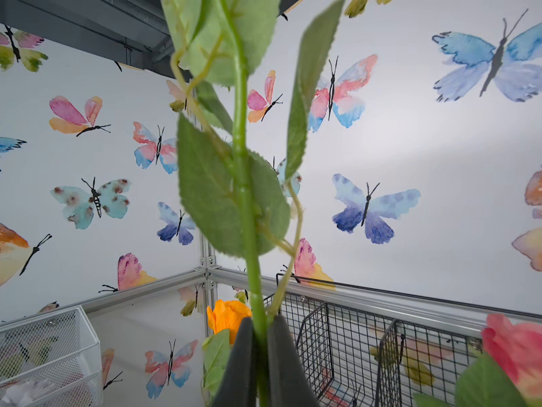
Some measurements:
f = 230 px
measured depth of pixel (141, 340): 0.542 metres.
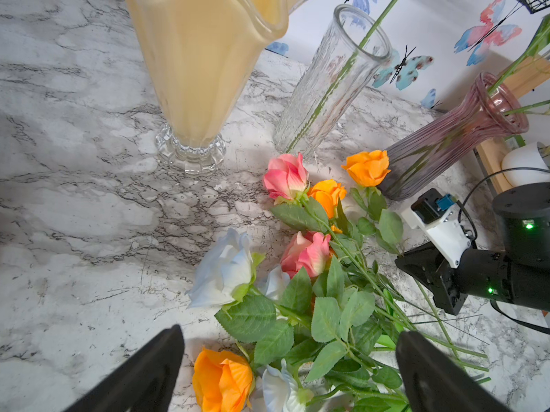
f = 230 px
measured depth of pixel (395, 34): 0.493 metres.
